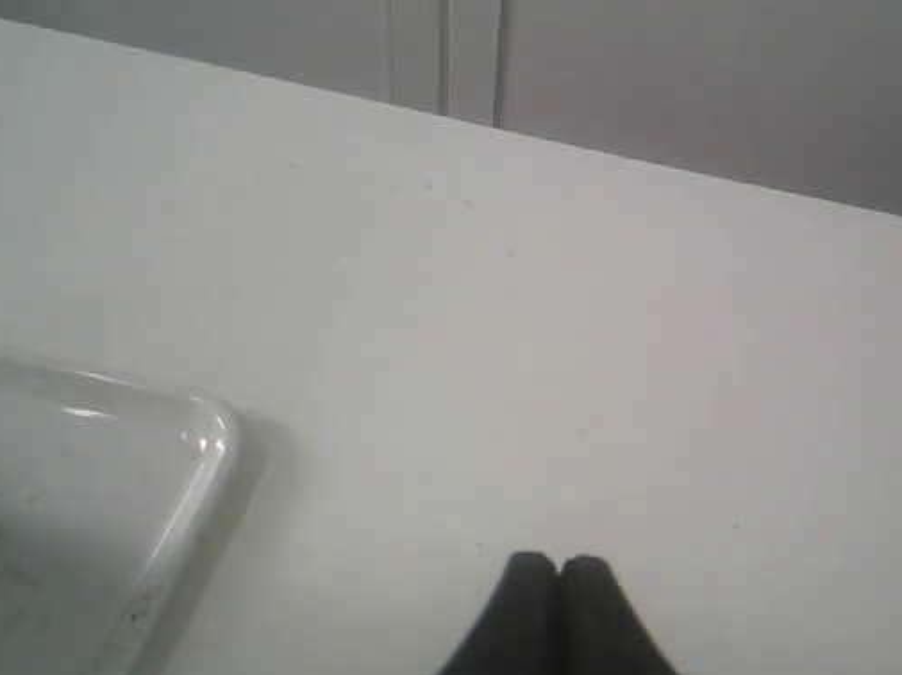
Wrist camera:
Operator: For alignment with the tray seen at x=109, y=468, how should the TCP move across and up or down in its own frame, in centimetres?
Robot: Left: 16.7 cm, down: 7.3 cm
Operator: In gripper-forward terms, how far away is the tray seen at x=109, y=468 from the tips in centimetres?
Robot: 20.5 cm
